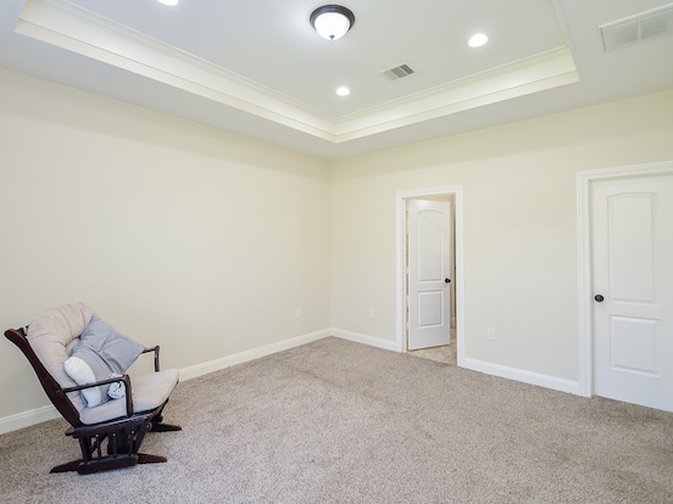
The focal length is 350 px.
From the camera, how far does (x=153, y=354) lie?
11.4ft

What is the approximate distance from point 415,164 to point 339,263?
1836 mm

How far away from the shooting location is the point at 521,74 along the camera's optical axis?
3121mm

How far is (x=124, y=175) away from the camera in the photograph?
10.8 ft

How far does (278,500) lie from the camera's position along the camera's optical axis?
76.4 inches

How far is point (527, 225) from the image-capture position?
12.1ft

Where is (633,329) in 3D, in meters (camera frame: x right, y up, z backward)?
(2.66, -0.69, -3.15)

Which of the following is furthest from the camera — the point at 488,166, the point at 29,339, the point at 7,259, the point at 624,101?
the point at 488,166

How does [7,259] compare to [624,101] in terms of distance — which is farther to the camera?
[624,101]

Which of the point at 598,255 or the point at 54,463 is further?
the point at 598,255

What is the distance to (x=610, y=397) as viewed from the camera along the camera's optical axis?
3.26 metres

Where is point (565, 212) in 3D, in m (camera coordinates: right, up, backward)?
(2.24, 0.39, -3.45)

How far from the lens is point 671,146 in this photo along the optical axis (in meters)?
2.96

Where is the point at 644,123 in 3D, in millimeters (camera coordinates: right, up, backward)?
(2679, 1119, -3066)

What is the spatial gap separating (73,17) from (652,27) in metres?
3.81

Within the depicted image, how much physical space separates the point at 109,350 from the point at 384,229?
11.4 feet

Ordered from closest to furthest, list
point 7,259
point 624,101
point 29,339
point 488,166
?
point 29,339
point 7,259
point 624,101
point 488,166

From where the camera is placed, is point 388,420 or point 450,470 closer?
point 450,470

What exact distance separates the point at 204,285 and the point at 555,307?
3.69m

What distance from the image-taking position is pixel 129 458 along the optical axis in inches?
87.2

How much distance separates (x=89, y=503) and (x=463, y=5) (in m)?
3.80

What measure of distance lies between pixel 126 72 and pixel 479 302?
406 centimetres

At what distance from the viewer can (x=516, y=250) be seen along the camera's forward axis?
12.3 ft
